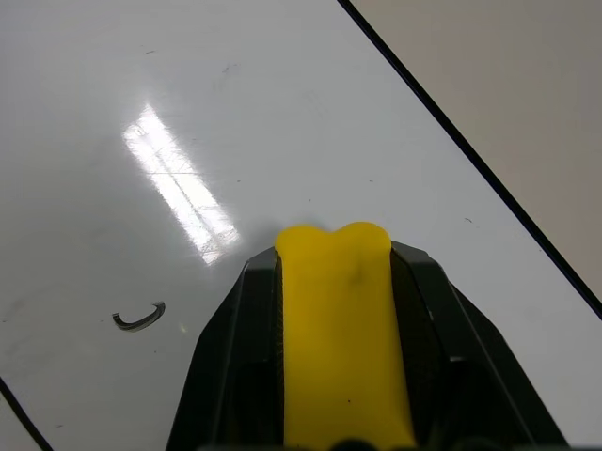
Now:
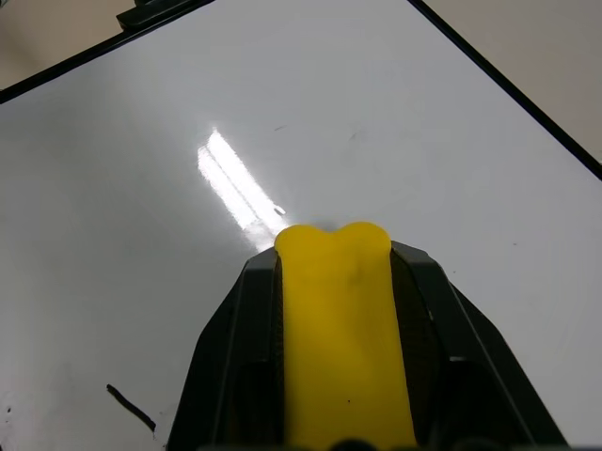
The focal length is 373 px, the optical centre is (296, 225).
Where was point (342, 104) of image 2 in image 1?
[220, 37]
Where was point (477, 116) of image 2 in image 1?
[350, 64]
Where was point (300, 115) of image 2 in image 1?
[174, 41]
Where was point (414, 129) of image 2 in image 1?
[289, 68]
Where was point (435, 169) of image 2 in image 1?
[304, 107]
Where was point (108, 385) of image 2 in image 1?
out of view
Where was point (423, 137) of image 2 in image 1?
[297, 77]
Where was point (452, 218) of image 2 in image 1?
[315, 153]
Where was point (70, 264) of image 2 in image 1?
out of view
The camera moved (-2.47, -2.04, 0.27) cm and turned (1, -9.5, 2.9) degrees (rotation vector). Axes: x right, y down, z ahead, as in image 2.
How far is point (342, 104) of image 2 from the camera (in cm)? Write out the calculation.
Same point in image 1: (220, 37)
Lens distortion: small
Without the rotation = (220, 37) rotated by (-1, 9.5, -2.9) degrees = (274, 51)
Parallax in x = 274 - 342 = -68 px
Pixels from centre = 274 - 296 = -22 px
Depth = (focal length * move right - pixels from centre * move ahead) / parallax = (373 * (-2.47) - (-22) * 0.27) / (-68) = (-921.31 - (-5.94)) / (-68) = -915.37 / (-68) = 13.5 cm
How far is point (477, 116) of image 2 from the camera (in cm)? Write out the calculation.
Same point in image 1: (350, 64)
Lens distortion: small
Without the rotation = (350, 64) rotated by (-1, 9.5, -2.9) degrees = (406, 62)
Parallax in x = 406 - 477 = -71 px
Pixels from centre = 406 - 296 = 110 px
Depth = (focal length * move right - pixels from centre * move ahead) / parallax = (373 * (-2.47) - 110 * 0.27) / (-71) = (-921.31 - 29.7) / (-71) = -951.01 / (-71) = 13.4 cm
